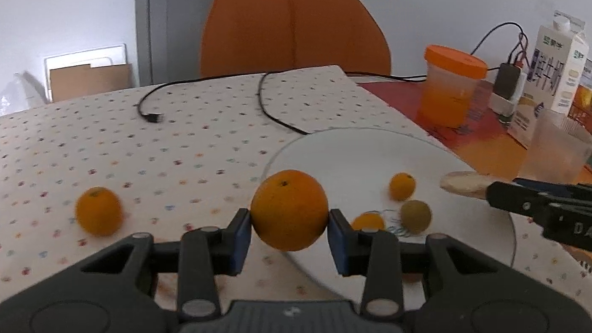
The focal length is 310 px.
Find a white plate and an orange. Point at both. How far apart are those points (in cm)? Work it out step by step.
White plate: at (354, 163), depth ≈ 29.4 cm
Orange: at (288, 207), depth ≈ 13.0 cm
Difference across the image ≈ 6.1 cm
Depth difference = 29.4 − 13.0 = 16.4 cm
Straight-line distance = √(difference across the image² + depth difference²) = √(6.1² + 16.4²) = 17.5 cm
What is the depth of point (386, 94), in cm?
52.3
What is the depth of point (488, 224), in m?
0.217
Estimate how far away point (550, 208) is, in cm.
13.2
